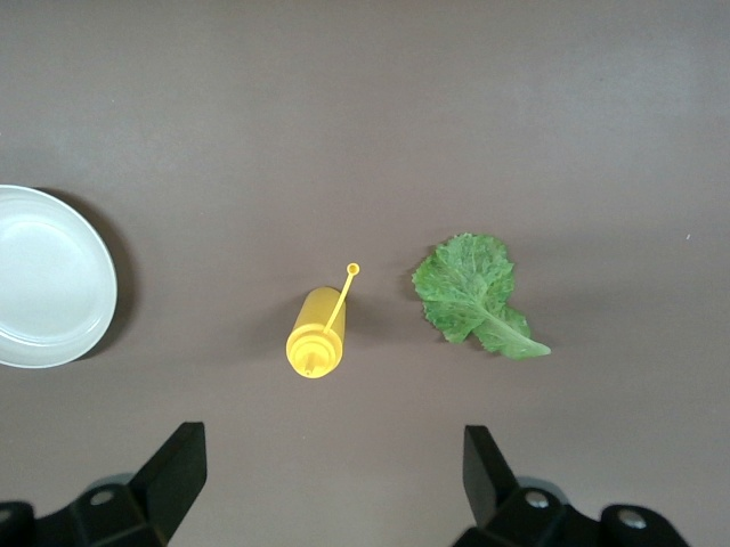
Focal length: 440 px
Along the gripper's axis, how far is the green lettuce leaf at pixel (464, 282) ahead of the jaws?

~32.6 cm.

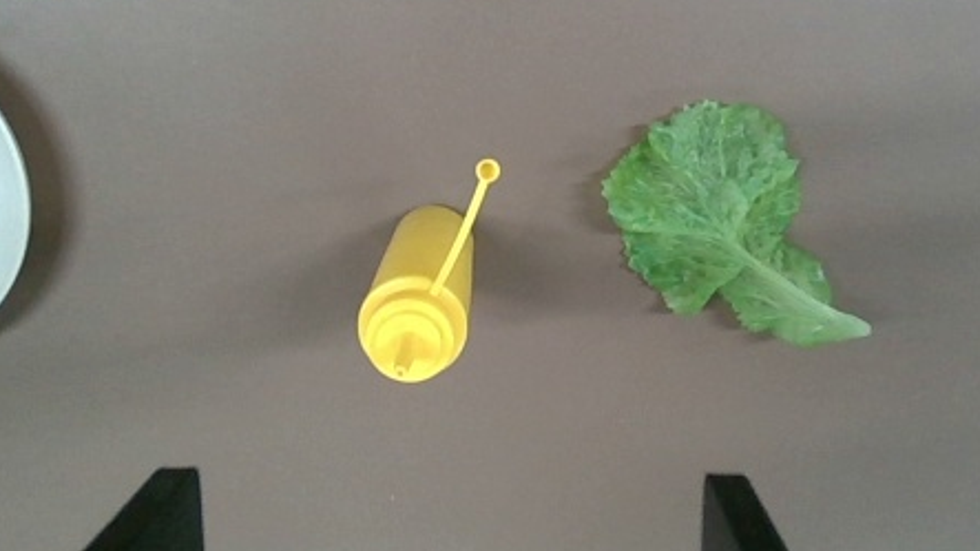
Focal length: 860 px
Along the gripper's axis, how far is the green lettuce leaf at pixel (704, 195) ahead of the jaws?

~32.6 cm.

